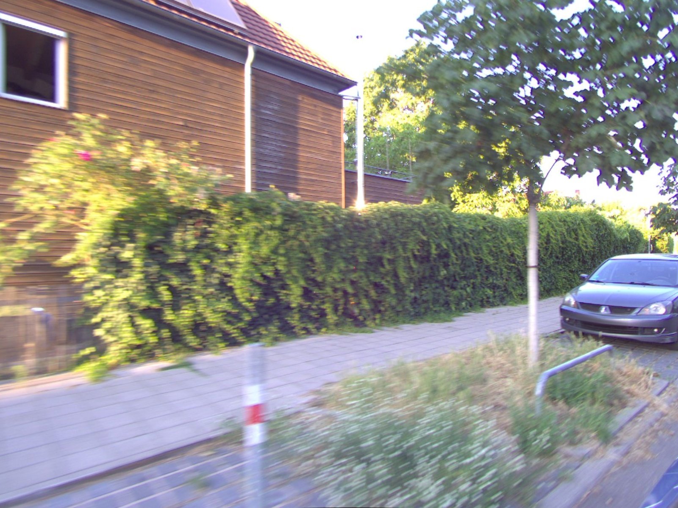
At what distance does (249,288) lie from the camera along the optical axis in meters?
6.46

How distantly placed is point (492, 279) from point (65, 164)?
9189 mm

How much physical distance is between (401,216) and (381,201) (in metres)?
0.59

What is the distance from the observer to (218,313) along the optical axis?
237 inches

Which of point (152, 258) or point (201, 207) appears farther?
point (201, 207)

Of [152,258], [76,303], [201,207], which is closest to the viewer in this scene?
[76,303]

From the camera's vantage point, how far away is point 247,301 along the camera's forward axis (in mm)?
6568

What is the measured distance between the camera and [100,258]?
17.9 feet

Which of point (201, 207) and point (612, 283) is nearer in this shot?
point (201, 207)

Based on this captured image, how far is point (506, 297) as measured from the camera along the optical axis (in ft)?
36.8

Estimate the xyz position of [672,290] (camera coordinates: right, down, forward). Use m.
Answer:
(5.22, 0.54, 6.42)

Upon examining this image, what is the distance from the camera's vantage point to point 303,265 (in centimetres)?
733

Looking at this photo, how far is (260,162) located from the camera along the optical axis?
32.5ft

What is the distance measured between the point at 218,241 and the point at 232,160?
3819 millimetres

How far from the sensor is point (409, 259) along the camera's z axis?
8714mm

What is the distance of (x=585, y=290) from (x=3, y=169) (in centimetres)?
965

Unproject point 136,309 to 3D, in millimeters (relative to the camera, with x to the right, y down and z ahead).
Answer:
(-2578, 686, 5472)

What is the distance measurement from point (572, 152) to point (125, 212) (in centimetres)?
542

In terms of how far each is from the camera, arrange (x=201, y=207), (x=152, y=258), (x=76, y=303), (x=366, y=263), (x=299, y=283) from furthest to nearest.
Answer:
1. (x=366, y=263)
2. (x=299, y=283)
3. (x=201, y=207)
4. (x=152, y=258)
5. (x=76, y=303)

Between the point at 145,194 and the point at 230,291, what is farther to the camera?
the point at 230,291

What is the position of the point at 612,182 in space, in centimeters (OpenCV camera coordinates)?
(267, -67, 400)

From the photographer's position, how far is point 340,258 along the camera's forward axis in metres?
7.32

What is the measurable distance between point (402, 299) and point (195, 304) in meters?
4.16
